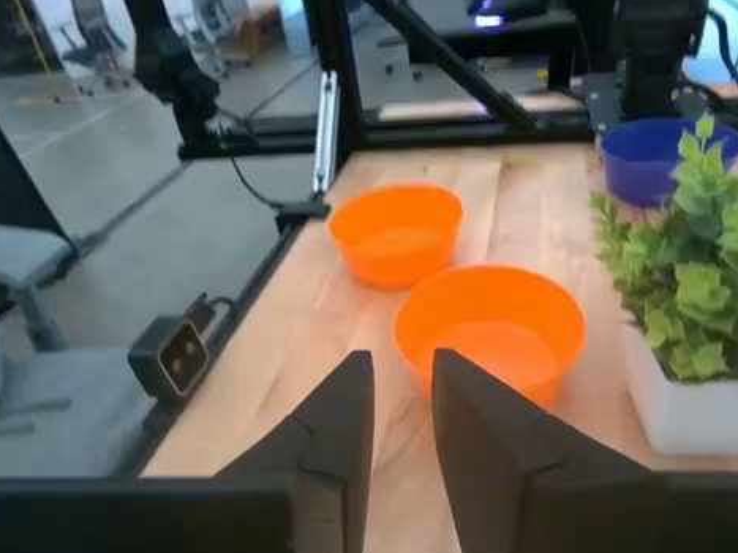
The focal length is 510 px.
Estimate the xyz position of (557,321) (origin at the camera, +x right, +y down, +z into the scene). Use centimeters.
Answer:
(12.5, 3.0, 34.5)

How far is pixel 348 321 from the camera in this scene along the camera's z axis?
0.422m

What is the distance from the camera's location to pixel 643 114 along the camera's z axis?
58.9 centimetres

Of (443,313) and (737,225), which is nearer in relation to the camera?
(737,225)

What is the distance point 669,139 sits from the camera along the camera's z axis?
1.749ft

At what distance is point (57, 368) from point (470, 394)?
2.494 feet

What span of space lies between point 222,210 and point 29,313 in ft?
5.946

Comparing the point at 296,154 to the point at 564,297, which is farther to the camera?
the point at 296,154

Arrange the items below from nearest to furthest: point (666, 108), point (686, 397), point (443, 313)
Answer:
point (686, 397)
point (443, 313)
point (666, 108)

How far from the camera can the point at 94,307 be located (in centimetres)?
201.2

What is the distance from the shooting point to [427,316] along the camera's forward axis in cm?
37.1

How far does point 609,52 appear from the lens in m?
0.883

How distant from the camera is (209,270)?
2085 millimetres

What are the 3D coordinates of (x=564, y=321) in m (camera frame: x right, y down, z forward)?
(0.128, 0.029, 0.338)

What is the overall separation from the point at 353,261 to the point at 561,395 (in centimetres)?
19.9

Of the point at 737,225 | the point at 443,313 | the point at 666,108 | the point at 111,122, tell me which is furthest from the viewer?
the point at 111,122

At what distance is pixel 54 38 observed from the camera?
4.601m

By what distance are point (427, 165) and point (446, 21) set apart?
1.729ft

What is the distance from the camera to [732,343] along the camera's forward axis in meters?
0.218

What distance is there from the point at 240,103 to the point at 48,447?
3.571 m

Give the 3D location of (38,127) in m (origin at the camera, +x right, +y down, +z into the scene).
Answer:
(-2.814, -1.274, 4.286)

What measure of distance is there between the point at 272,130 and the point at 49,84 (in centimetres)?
521.8

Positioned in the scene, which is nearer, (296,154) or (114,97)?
(296,154)
